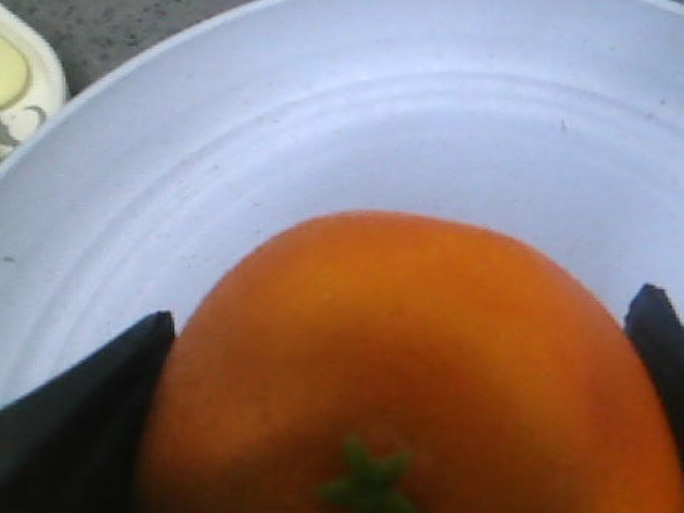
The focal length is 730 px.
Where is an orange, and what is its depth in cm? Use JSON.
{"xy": [426, 343], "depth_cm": 8.2}
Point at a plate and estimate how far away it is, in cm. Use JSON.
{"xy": [592, 120], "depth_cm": 18.2}
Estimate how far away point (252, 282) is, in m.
0.09
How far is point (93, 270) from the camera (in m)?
0.16
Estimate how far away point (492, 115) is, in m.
0.18
